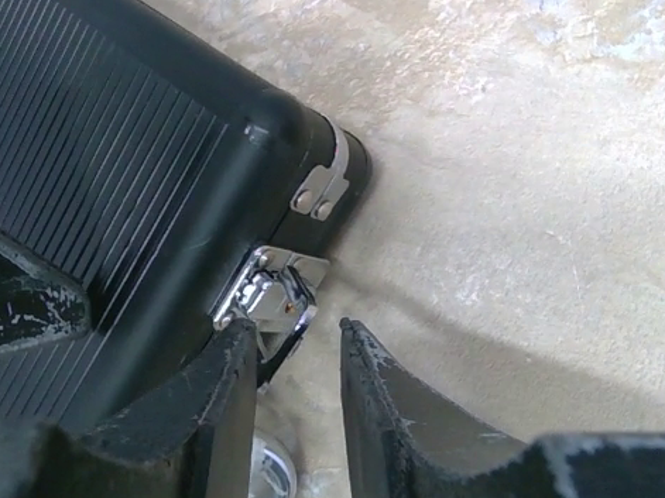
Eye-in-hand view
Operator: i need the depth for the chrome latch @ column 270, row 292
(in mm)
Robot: 168 mm or so.
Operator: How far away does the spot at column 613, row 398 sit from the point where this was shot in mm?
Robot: That's 165 mm.
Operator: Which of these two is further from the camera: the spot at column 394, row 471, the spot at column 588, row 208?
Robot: The spot at column 588, row 208 is the more distant one.
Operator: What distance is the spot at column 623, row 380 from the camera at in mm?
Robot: Maybe 164 mm.
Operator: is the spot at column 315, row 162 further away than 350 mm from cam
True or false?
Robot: false
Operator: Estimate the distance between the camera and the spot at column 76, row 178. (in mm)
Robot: 178 mm from the camera.
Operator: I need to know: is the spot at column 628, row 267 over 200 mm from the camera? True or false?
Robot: false
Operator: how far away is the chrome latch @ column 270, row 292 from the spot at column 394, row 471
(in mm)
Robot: Estimated: 101 mm.
